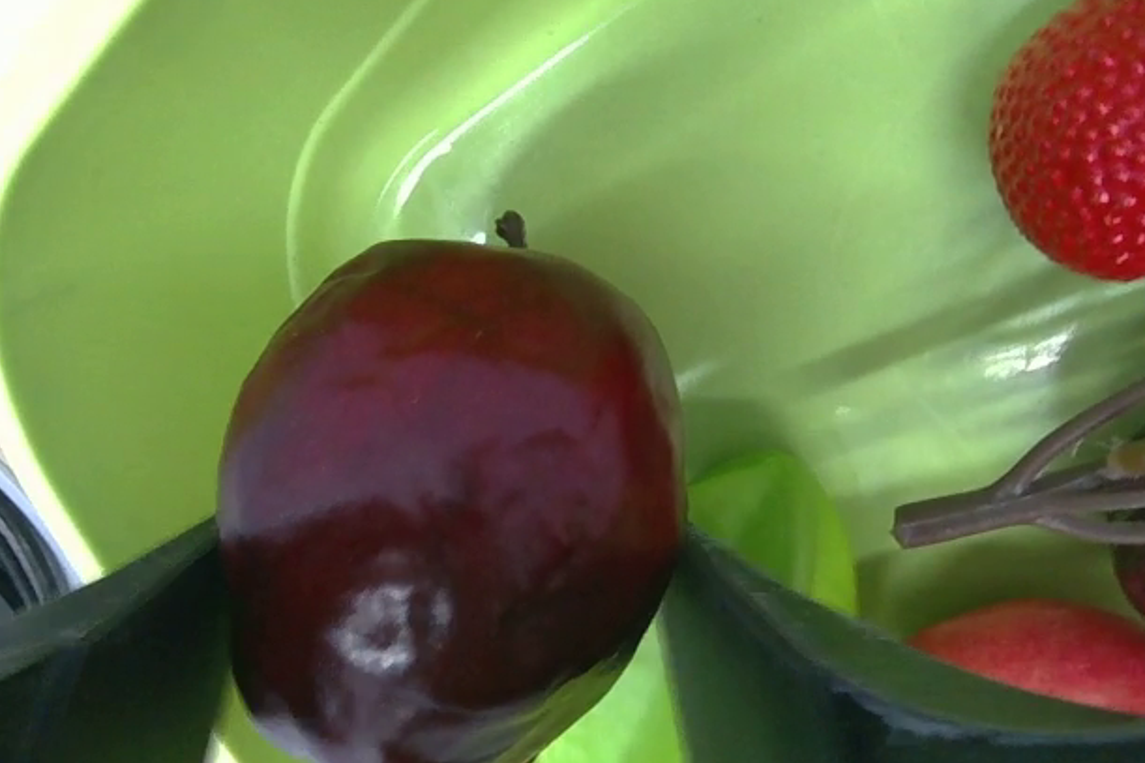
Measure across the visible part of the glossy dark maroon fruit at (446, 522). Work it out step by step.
Real size ≈ 6.6 cm
Edge pixels: (216, 522), (684, 522)
Size in the image = 684 - 216 = 468 px
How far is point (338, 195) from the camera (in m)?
0.169
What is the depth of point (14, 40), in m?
0.200
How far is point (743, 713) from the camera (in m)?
0.095
